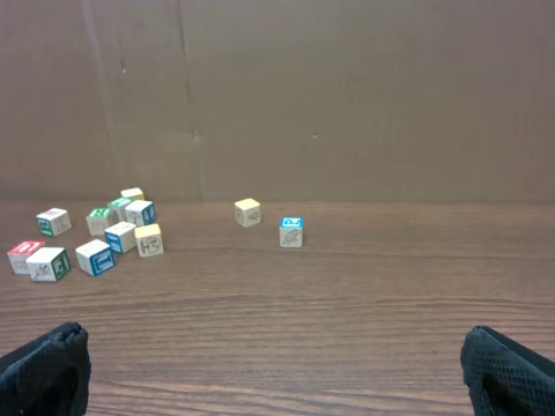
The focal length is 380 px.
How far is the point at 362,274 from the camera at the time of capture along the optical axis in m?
0.436

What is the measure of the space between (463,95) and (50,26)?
0.621 meters

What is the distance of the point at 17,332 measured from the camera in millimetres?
369

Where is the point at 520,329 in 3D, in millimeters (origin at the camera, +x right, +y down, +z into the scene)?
(228, 114, 345)

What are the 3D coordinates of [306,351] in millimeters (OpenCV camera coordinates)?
(26, 128, 332)

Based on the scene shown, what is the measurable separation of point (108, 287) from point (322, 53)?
1.373ft

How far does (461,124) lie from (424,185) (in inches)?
4.30

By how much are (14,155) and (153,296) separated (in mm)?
462

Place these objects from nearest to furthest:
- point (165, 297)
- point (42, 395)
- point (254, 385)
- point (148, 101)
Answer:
point (42, 395) < point (254, 385) < point (165, 297) < point (148, 101)

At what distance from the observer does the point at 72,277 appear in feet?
1.479

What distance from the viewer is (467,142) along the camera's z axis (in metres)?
0.571

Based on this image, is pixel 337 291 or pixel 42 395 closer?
pixel 42 395

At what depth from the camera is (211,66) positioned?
56.0 cm

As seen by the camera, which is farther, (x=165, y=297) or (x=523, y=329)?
(x=165, y=297)

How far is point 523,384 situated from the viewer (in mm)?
72

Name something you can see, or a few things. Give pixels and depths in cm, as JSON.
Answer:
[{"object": "brown wall", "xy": [382, 104], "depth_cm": 55.9}]

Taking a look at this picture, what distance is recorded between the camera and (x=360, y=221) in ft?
1.828

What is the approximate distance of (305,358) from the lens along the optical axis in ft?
1.068
